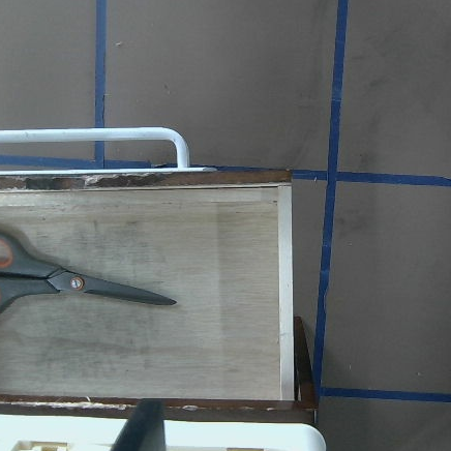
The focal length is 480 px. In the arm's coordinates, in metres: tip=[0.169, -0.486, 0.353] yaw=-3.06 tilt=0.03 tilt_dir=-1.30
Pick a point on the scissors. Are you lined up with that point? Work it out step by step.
Scissors: pixel (3, 274)
Spot straight below the gripper: (291, 289)
Offset right in the image ~ -0.234 m
Offset up in the image ~ 0.012 m
Image right, in the arm's axes = (cos(yaw), sin(yaw)) = (cos(-3.06), sin(-3.06)) = (-0.997, -0.082)
Image up, in the arm's axes = (-sin(yaw), cos(yaw)) = (0.082, -0.997)
Move = offset right * image right + offset up * image up = -0.234 * (-0.997, -0.082) + 0.012 * (0.082, -0.997) = (0.234, 0.007) m
Target = tip + move = (0.169, -0.486) + (0.234, 0.007) = (0.403, -0.479) m
Distance to move = sqrt(0.234**2 + 0.007**2) = 0.234 m
Lined up (within 0.02 m)? 0.234 >= 0.02, so no
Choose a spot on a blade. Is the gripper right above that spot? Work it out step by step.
Blade: pixel (67, 281)
Spot straight below the gripper: (291, 289)
Offset right in the image ~ -0.180 m
Offset up in the image ~ 0.006 m
Image right, in the arm's axes = (cos(yaw), sin(yaw)) = (cos(-3.06), sin(-3.06)) = (-0.997, -0.082)
Image up, in the arm's axes = (-sin(yaw), cos(yaw)) = (0.082, -0.997)
Move = offset right * image right + offset up * image up = -0.180 * (-0.997, -0.082) + 0.006 * (0.082, -0.997) = (0.180, 0.009) m
Target = tip + move = (0.169, -0.486) + (0.180, 0.009) = (0.349, -0.477) m
Distance to move = sqrt(0.180**2 + 0.009**2) = 0.180 m
Lined up (within 0.02 m)? 0.180 >= 0.02, so no
